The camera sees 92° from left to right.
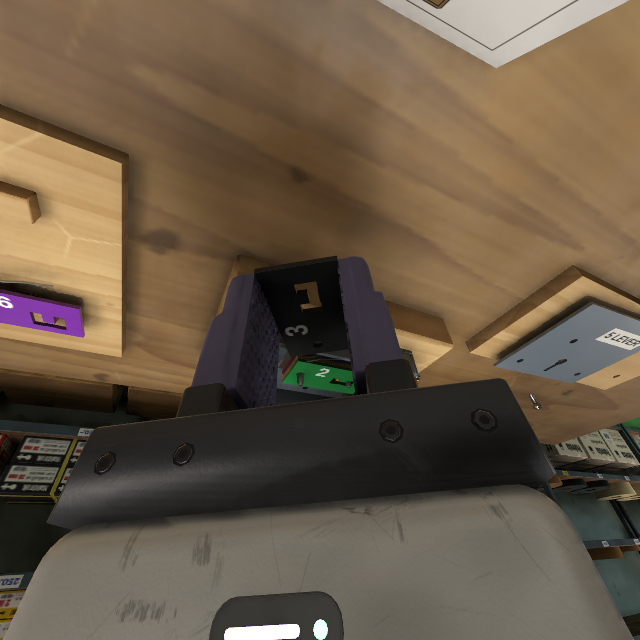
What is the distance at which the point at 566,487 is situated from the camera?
2355 mm

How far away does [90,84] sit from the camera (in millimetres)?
123

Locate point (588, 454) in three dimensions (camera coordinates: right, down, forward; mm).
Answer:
(2256, 1130, 2577)

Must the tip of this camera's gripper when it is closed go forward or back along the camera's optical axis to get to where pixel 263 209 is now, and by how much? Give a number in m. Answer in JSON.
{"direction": "forward", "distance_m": 0.038}

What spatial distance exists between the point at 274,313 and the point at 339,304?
0.094 feet

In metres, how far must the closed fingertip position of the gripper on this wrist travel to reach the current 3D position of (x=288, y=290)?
0.010

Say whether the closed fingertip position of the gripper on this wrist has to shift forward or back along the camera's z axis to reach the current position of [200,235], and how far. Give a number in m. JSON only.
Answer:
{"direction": "forward", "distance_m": 0.048}

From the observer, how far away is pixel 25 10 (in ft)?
0.348

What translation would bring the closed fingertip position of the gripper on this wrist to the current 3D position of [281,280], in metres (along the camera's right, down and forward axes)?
(-0.009, -0.007, -0.011)

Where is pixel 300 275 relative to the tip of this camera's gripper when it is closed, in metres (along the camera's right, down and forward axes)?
(-0.001, -0.009, -0.013)

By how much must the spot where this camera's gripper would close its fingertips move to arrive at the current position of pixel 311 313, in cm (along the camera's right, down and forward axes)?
(0.2, 0.5, 0.5)

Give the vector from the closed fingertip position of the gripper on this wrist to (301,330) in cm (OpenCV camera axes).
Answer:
(-0.3, 1.3, 1.4)

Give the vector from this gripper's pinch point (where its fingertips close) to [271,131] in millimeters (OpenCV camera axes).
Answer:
(-16, -78, 9)

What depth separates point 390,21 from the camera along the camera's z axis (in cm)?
11.4

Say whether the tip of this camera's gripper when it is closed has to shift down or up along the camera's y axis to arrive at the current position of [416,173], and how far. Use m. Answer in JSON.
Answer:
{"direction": "up", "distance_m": 0.068}

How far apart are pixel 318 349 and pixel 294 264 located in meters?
0.056

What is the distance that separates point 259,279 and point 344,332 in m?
0.051

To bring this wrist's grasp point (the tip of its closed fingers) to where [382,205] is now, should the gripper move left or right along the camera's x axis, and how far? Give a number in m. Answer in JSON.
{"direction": "right", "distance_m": 0.041}

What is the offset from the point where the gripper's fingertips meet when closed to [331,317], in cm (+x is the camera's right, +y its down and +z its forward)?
(1.1, 0.7, 0.8)

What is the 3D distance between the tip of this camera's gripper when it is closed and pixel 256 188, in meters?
0.072
